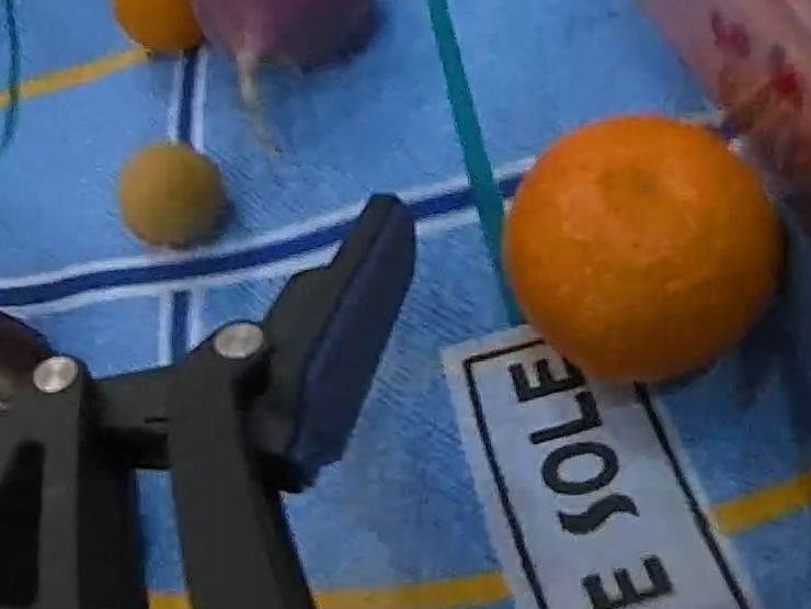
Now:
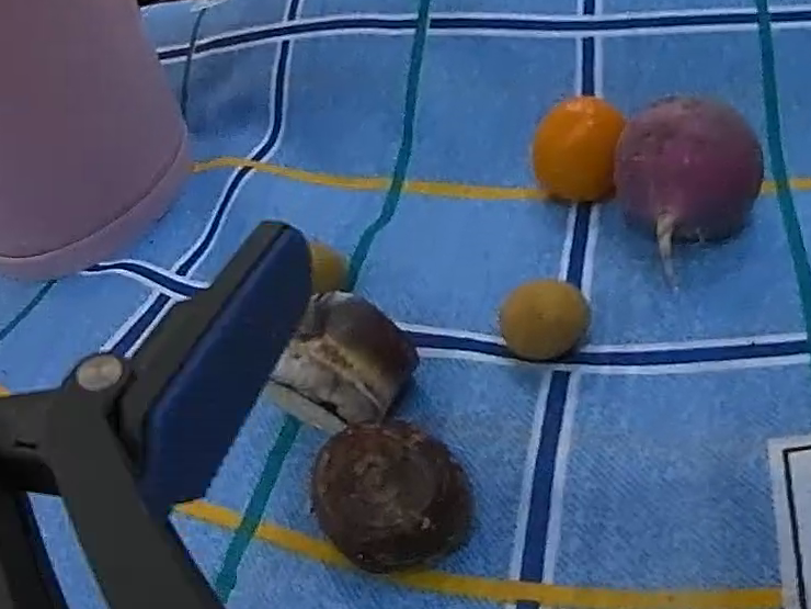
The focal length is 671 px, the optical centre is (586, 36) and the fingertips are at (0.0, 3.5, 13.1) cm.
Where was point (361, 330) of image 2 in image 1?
out of view
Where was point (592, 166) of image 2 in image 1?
[175, 2]
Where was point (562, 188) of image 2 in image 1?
[153, 37]
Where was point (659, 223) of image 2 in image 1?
[239, 60]
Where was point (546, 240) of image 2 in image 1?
[151, 112]
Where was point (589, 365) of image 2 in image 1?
[209, 277]
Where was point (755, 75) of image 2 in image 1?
out of view
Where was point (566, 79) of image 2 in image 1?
out of view
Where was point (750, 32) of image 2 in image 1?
out of view
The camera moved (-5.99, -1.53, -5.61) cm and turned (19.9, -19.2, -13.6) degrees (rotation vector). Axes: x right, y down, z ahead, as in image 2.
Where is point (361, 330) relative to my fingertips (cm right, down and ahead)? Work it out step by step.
Match in image 1: out of view, so can't triangulate
Depth ≈ 16.4 cm
Right of the camera ≈ -6.2 cm
Down from the camera ≈ 8.0 cm
Offset = (right, down, depth) - fingertips = (-6.2, 8.0, 16.4) - (0.0, 3.5, 13.1) = (-6.2, 4.5, 3.3) cm
Between the fingers? no
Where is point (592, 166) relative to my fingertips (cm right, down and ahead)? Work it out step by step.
Match in image 1: (175, 2)
Lens distortion: too large to triangulate
Depth ≈ 24.5 cm
Right of the camera = (x - centre x) × depth / focal length = (592 - 586) × 24.5 / 671 = 0.2 cm
Down from the camera = (y - centre y) × depth / focal length = (166 - 36) × 24.5 / 671 = 4.7 cm
Offset = (right, down, depth) - fingertips = (0.2, 4.7, 24.5) - (0.0, 3.5, 13.1) = (0.2, 1.2, 11.4) cm
Between the fingers? no
